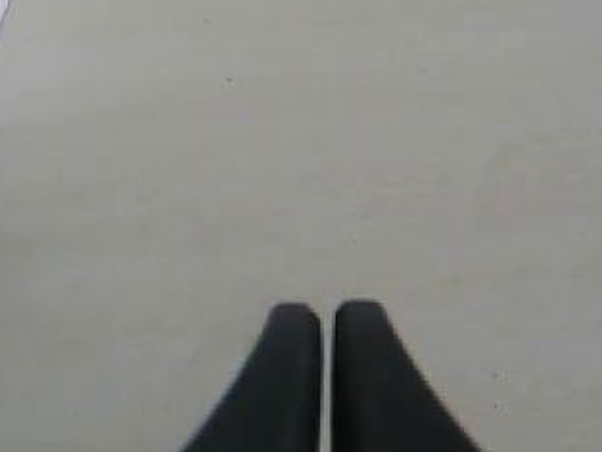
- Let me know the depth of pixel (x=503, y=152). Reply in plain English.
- Depth: 43.5 centimeters.
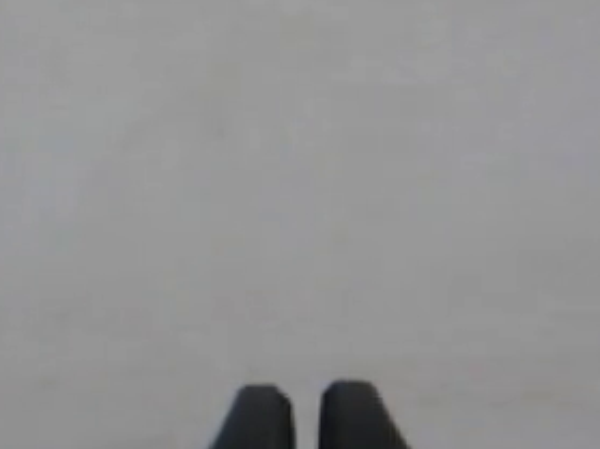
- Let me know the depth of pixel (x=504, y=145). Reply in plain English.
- Depth: 22.2 centimeters.
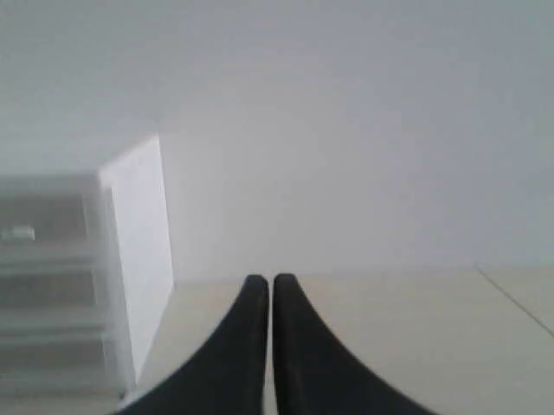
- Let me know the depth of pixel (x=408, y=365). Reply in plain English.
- Depth: 49.2 centimeters.
